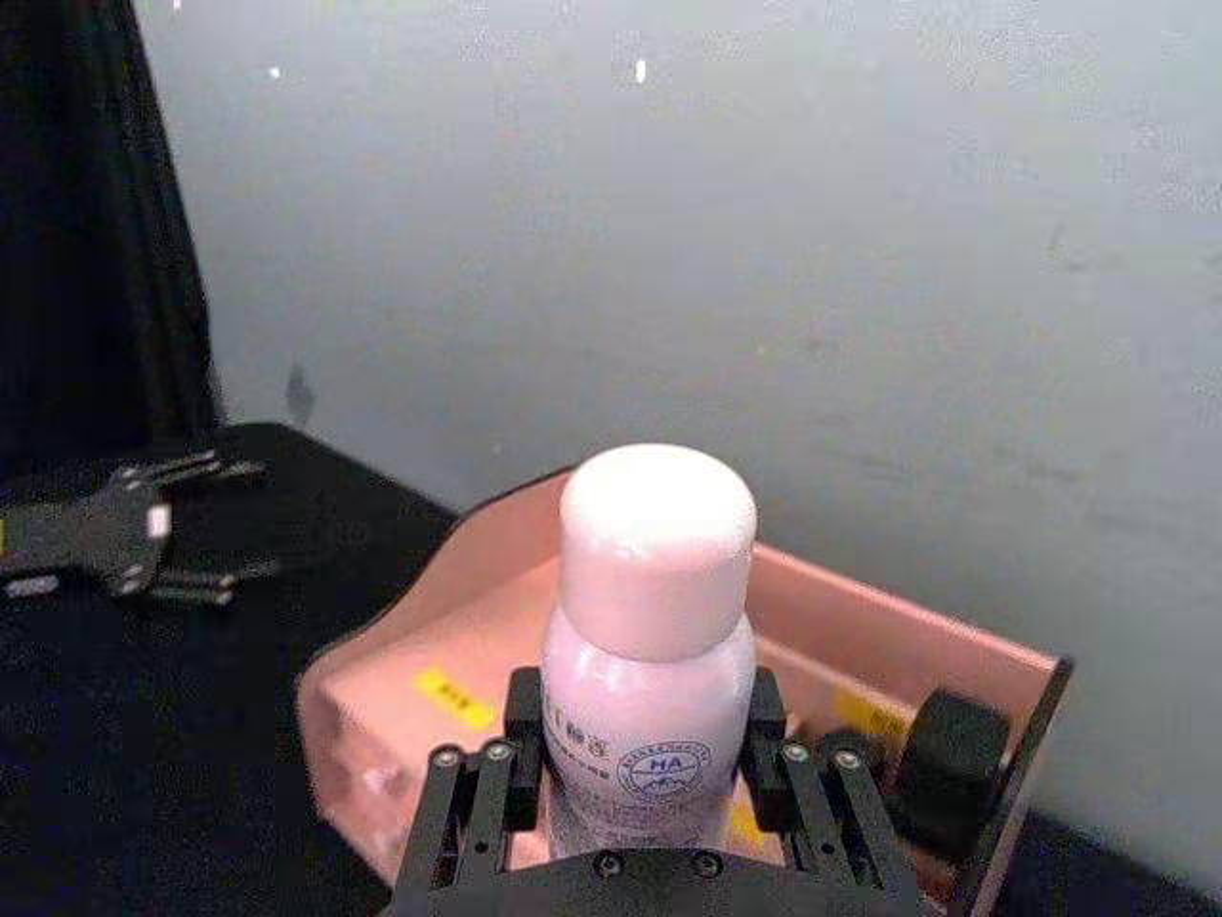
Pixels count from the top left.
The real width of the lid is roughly 3.1 centimetres.
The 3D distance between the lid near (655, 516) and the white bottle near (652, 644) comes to 2.2 centimetres.
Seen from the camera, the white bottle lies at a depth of 12.2 centimetres.
